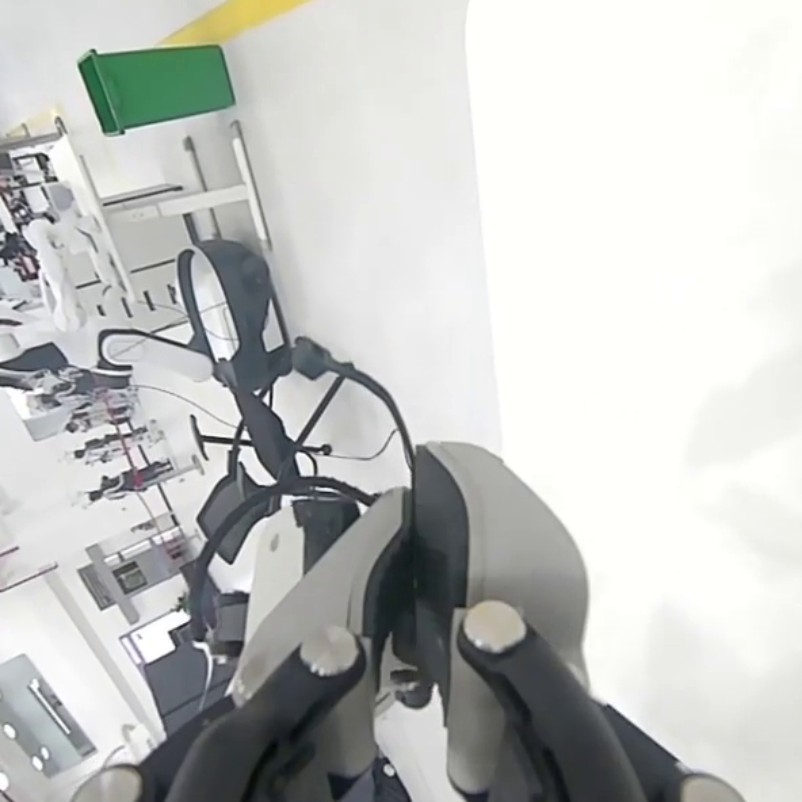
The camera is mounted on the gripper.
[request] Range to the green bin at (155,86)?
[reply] 213.7 centimetres
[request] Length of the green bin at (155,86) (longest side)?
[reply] 50.1 centimetres
